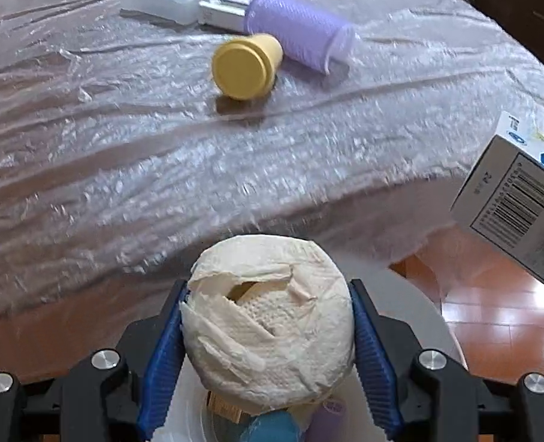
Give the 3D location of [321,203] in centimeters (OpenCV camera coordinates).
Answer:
(2.2, -0.8, 16.4)

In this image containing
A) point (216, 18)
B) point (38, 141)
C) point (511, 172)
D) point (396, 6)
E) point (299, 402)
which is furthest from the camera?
point (396, 6)

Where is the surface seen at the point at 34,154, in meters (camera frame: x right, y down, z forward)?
(-0.124, -0.034, 0.161)

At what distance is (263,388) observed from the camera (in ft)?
0.28

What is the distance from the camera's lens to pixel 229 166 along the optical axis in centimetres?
16.9

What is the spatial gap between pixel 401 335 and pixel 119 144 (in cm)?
15.3

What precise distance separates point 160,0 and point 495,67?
0.29 m

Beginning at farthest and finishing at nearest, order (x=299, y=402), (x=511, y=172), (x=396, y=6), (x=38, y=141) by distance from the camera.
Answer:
(x=396, y=6)
(x=38, y=141)
(x=511, y=172)
(x=299, y=402)

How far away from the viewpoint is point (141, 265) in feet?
0.45

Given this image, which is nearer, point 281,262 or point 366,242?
point 281,262

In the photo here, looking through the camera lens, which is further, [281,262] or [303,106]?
[303,106]

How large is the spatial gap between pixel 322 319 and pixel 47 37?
286mm

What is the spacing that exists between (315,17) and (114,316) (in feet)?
0.65

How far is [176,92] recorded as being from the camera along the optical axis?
19.5 centimetres

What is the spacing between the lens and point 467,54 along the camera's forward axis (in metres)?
0.27

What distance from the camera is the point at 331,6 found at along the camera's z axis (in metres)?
0.28

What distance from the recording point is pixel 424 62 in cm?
24.6

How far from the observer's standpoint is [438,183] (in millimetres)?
186

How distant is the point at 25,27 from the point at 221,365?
12.75 inches

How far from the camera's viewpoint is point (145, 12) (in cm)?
24.9

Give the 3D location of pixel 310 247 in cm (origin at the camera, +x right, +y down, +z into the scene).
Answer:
(1.1, 0.8, 11.0)

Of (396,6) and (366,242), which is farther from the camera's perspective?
(396,6)

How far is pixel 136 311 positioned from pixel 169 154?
75 mm
